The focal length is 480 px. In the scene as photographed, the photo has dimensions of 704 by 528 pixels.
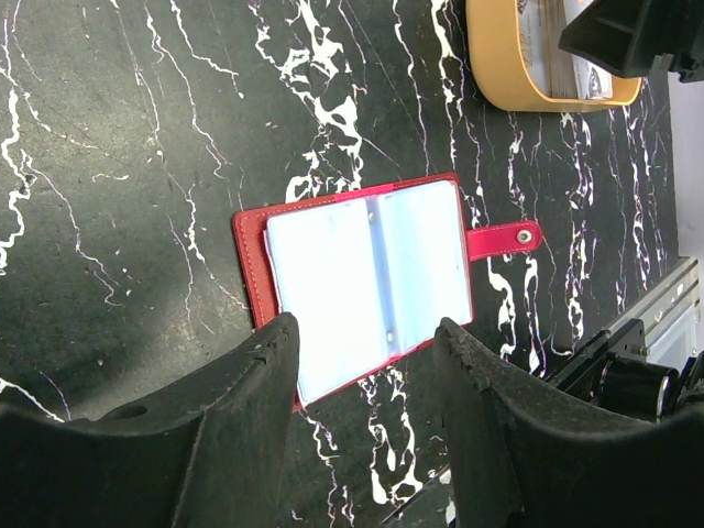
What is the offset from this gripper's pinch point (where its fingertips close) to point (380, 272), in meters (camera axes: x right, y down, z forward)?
(0.012, -0.014, 0.120)

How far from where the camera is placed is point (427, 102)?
0.298 metres

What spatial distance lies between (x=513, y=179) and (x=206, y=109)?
0.779ft

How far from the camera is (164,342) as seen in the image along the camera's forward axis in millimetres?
207

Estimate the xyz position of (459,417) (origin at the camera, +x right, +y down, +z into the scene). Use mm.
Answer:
(24, 34, 103)

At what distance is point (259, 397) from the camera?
0.321 ft

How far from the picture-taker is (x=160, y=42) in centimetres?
20.0

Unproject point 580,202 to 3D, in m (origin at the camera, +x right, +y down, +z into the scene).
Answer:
(0.209, -0.056, 0.424)

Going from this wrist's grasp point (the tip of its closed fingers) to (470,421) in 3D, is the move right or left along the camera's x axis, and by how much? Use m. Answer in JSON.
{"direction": "right", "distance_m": 0.019}

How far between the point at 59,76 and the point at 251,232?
0.309 feet

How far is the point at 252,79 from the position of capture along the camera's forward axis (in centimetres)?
22.6

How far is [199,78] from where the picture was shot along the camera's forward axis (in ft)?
0.691

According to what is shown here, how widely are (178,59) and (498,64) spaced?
0.639 feet

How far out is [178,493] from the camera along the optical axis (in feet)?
0.193

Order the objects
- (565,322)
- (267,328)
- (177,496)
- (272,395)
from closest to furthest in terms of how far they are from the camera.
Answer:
(177,496) < (272,395) < (267,328) < (565,322)

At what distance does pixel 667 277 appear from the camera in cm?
56.9

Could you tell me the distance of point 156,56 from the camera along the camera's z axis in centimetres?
20.0

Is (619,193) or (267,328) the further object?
(619,193)

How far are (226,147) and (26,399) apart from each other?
0.417 ft

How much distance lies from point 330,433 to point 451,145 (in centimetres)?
19.6

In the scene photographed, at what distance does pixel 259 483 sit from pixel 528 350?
0.330 metres

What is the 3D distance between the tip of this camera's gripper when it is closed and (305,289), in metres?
0.096

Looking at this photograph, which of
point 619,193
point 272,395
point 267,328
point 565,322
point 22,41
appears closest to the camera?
point 272,395

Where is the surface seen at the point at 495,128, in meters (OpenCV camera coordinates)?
(0.105, -0.099, 0.342)

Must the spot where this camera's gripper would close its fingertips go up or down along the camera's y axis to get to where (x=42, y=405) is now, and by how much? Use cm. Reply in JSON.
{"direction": "down", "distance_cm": 3.4}

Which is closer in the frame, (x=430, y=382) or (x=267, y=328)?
(x=267, y=328)

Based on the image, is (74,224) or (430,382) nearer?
(74,224)
